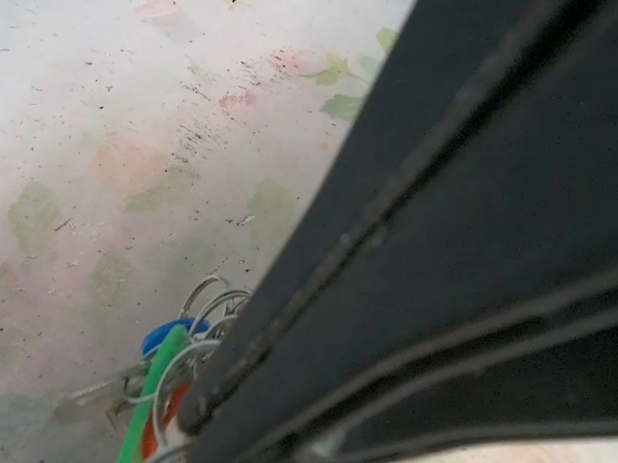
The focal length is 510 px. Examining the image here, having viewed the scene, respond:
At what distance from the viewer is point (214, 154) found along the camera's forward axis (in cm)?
32.5

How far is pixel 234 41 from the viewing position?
0.401m

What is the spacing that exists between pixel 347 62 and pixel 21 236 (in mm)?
263

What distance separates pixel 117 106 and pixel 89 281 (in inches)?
5.28

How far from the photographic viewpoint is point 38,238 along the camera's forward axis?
0.875ft

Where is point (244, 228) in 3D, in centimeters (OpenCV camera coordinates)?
(-4.0, 0.0, 29.3)

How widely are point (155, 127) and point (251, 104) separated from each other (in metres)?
0.069

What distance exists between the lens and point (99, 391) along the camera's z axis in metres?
0.224

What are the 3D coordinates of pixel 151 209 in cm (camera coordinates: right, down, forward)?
(-9.4, -1.1, 29.0)

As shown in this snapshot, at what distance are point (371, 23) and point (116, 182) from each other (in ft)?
0.841

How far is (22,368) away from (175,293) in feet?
0.264

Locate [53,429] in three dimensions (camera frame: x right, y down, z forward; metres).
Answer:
(-0.114, 0.083, 0.210)

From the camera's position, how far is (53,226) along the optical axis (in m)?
0.274

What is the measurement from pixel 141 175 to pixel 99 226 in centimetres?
4.3

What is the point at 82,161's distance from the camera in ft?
1.000

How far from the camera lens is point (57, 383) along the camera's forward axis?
222mm

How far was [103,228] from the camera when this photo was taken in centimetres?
27.8

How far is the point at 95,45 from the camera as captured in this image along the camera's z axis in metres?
0.377
